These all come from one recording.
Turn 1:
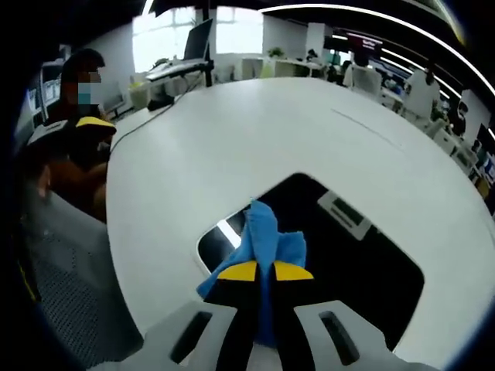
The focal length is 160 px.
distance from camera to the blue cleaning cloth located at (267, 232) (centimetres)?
12.0 cm.
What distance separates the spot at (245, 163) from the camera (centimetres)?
22.3 cm.
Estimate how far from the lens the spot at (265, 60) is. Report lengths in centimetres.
298.4 cm.
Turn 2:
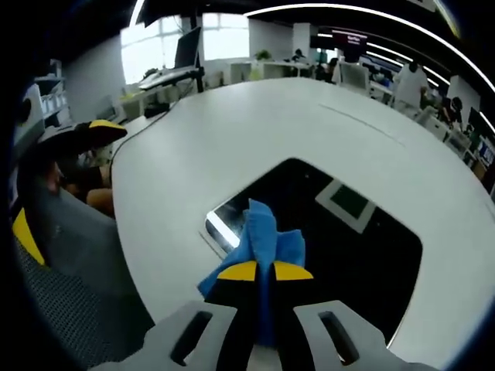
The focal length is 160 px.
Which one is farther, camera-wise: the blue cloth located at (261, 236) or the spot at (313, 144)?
The spot at (313, 144).
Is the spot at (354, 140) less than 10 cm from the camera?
No.
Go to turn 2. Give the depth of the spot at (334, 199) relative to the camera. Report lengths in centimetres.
17.4 cm.
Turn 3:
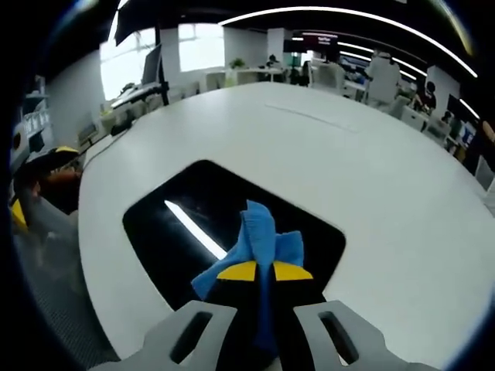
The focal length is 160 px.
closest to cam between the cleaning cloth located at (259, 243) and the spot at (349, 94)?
The cleaning cloth located at (259, 243).
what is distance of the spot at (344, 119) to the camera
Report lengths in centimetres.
43.7 cm.
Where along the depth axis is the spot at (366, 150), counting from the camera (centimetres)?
29.0 cm.
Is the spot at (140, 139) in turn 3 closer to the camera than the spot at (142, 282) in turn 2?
No.
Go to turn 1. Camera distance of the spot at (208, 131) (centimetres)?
28.5 cm.
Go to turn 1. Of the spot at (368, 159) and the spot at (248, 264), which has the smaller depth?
The spot at (248, 264).
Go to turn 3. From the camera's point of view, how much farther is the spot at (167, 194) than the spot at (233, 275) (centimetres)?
10.3 cm.
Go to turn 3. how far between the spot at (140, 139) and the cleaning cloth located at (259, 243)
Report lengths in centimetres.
42.1 cm.
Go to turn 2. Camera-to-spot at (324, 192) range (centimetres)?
18.2 cm.
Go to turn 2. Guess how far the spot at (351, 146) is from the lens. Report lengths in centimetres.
26.9 cm.
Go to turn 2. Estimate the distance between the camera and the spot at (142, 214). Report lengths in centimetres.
16.8 cm.
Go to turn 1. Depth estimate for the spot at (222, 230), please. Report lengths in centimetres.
14.9 cm.
